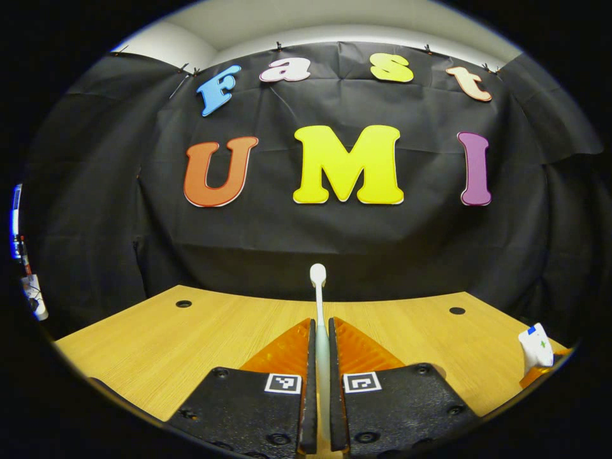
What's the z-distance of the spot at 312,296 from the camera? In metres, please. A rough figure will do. I'd estimate 0.61 metres.
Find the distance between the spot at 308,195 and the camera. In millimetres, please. Somewhere near 589 millimetres.
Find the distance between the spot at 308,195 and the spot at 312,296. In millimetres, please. That's roughly 351 millimetres.
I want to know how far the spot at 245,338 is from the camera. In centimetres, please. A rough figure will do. About 37 centimetres.
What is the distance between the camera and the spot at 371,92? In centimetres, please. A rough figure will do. The spot at 371,92 sits about 57 centimetres away.
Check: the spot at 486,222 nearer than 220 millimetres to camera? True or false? False.
